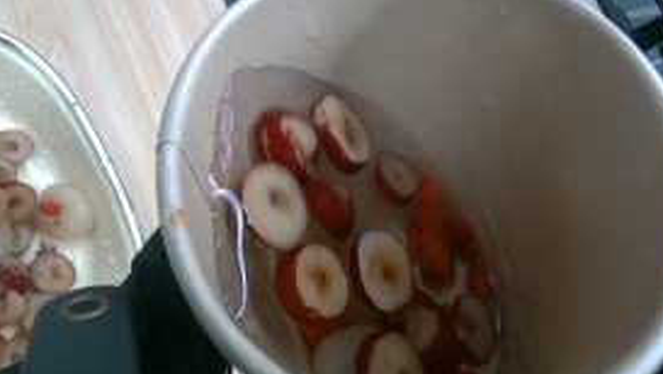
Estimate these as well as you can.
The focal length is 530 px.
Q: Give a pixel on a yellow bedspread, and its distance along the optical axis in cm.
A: No yellow bedspread visible.
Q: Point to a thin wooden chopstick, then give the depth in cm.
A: Thin wooden chopstick not visible.
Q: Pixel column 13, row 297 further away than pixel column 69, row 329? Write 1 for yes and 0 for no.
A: 1
